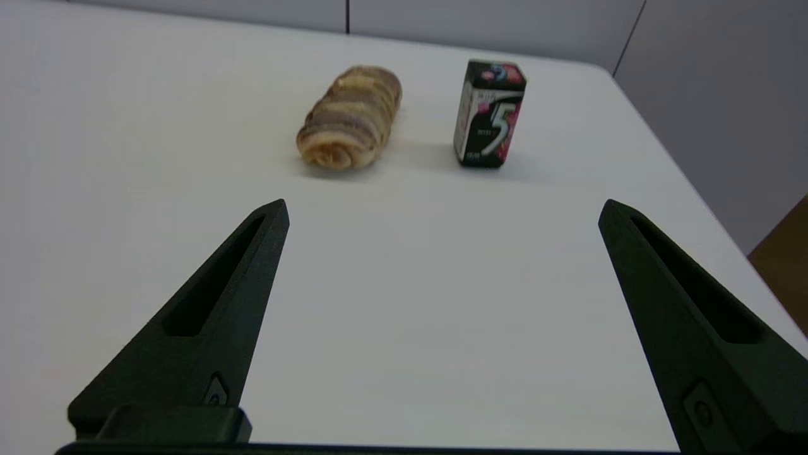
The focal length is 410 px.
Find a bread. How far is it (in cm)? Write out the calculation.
Position in the image: (343, 134)
Edges: (318, 101), (389, 137)
Size in the image = sqrt((389 - 318)^2 + (137 - 101)^2) = 80 px
Actual size ≈ 6.7 cm
Distance from the camera = focal length * actual size / size in the image = 410 * 6.7 / 80 = 34.3 cm
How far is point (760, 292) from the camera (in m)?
0.281
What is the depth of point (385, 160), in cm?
36.5
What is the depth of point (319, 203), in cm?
31.0
